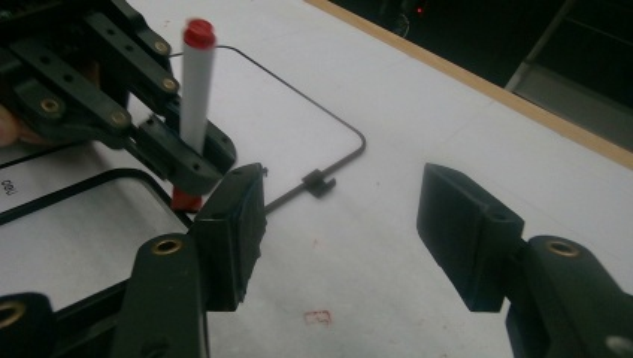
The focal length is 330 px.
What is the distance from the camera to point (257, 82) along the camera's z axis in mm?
309

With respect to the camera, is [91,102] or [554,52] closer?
[91,102]

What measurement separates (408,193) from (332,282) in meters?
0.10

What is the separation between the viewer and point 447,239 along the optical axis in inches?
3.50

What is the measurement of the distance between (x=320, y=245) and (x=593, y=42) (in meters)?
1.64

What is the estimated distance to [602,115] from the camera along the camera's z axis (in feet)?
4.36

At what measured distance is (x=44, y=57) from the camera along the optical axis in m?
0.12

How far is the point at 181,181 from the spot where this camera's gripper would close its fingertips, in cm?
7.3

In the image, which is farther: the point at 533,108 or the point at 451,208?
the point at 533,108

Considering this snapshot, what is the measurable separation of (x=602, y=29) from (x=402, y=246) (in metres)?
1.60

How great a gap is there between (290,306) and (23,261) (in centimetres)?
13.3

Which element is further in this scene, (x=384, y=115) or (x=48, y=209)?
(x=384, y=115)

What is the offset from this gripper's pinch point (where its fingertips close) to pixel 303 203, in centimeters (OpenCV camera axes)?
(-1.7, 1.0, 10.7)

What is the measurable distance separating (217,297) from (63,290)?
0.13 metres

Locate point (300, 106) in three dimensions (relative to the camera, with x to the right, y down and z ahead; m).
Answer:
(-0.014, -0.065, 0.295)

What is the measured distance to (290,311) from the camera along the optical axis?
0.17 metres

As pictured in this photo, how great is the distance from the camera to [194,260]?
2.49 inches

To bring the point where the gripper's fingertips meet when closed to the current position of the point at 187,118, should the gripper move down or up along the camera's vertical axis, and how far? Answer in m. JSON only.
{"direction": "up", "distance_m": 0.030}

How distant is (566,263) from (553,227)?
0.23 meters

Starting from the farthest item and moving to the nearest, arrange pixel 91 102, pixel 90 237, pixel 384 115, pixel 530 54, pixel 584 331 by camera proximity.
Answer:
pixel 530 54, pixel 384 115, pixel 90 237, pixel 91 102, pixel 584 331

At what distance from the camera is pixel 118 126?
0.13 metres

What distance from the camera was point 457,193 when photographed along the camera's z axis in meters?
0.08

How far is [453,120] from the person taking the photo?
1.102ft

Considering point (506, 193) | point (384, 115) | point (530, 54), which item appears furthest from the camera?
point (530, 54)

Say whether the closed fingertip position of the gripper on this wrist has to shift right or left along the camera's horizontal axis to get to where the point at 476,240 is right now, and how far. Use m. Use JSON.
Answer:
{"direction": "right", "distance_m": 0.029}

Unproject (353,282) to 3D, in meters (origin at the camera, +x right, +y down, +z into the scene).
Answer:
(0.021, 0.059, 0.185)

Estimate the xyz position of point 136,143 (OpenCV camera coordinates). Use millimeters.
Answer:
(-75, -15, 136)
